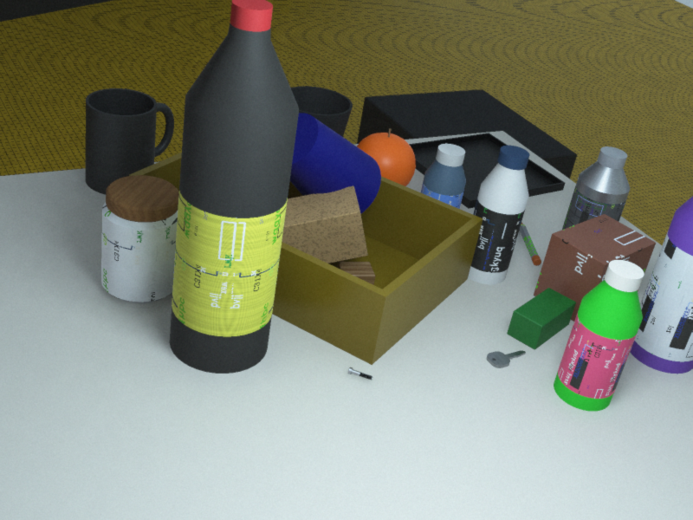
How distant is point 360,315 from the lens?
2.754 feet

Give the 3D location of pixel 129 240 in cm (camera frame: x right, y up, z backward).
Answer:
(-19.3, 1.7, -83.9)

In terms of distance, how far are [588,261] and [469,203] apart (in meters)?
0.241

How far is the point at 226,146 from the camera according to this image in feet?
2.299

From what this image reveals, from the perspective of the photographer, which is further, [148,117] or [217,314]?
[148,117]

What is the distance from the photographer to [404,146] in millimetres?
1113

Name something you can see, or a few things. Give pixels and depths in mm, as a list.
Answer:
- bottle [500,216]: 961 mm
- box [589,256]: 932 mm
- block [540,318]: 910 mm
- jar [139,238]: 838 mm

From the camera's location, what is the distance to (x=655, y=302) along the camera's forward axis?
2.939 ft

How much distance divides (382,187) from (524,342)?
228 millimetres

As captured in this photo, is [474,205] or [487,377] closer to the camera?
[487,377]

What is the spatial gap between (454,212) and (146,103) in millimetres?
368

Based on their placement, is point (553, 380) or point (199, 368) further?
point (553, 380)

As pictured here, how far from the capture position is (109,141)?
1.011m

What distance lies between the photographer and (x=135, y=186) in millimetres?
857

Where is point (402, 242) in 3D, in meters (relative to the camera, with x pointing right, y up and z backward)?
(0.061, 0.019, -1.024)

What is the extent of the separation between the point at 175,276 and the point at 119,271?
9.1 cm

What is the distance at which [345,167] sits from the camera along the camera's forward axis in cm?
94.4

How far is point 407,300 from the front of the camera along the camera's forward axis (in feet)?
2.848
